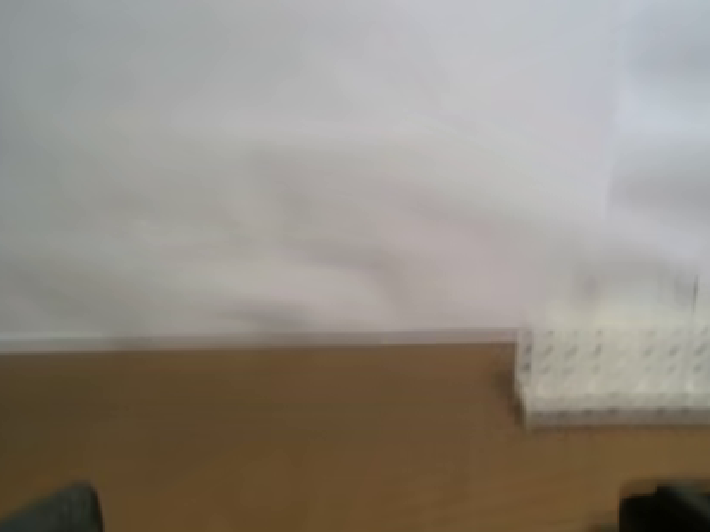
Laterally, the white rack at column 626, row 369 lies away from the gripper tips by 7.8 in right.
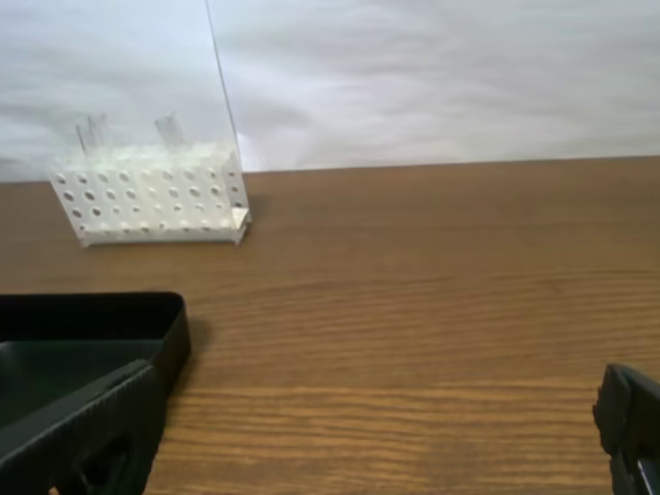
Laterally, the rack at column 150, row 193 lies away from the gripper tips by 9.4 in left.
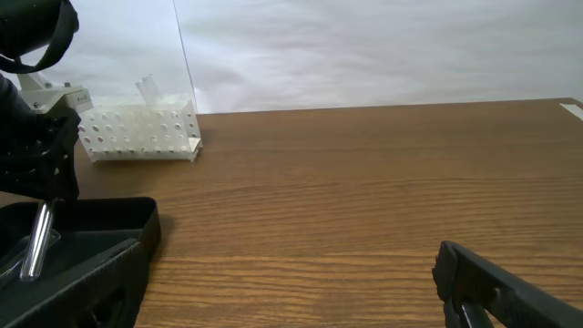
Laterally, the rack at column 141, row 132 lies away from the gripper tips by 9.3 in left.
